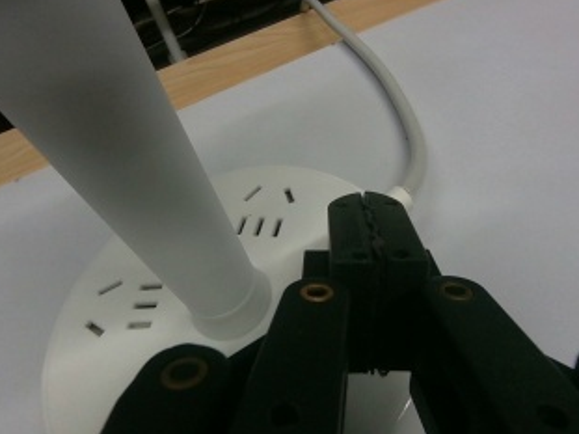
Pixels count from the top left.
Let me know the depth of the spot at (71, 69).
approximately 57 mm
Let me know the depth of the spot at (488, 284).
approximately 138 mm
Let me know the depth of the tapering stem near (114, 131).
approximately 65 mm
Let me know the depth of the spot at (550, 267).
approximately 136 mm
